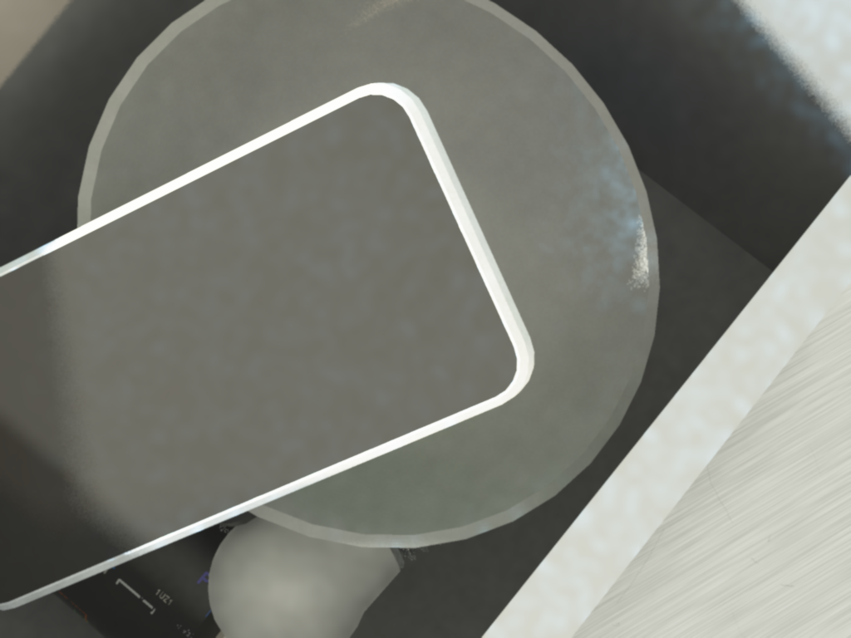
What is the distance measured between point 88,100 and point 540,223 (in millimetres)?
126

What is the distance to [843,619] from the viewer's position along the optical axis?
56.6 cm

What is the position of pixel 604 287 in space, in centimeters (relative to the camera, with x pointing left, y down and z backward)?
(-4.7, -0.8, -45.8)

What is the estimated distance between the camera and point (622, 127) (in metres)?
0.578

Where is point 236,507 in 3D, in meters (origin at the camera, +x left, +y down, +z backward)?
(0.042, 0.041, -0.387)

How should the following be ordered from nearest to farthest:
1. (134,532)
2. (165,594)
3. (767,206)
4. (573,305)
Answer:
(134,532) < (573,305) < (165,594) < (767,206)

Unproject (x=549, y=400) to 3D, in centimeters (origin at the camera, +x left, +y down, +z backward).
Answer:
(-3.2, 2.1, -45.2)

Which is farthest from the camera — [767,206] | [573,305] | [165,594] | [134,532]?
[767,206]

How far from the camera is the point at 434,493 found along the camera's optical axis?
1.429 ft

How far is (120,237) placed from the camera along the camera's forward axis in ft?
1.262

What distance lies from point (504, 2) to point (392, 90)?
208mm

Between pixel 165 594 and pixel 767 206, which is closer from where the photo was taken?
pixel 165 594

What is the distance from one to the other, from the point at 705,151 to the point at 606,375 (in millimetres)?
127

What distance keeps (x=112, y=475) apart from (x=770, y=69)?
0.681ft

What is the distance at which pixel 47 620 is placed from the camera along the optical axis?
56.0 centimetres

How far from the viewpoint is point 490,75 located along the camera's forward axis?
46.4 cm

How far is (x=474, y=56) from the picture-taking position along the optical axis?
0.462m

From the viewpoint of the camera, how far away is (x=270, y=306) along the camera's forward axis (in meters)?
0.377

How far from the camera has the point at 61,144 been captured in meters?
0.479

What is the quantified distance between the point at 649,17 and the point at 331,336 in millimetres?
174

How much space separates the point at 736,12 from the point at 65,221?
20.4cm

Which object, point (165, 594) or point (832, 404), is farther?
point (832, 404)
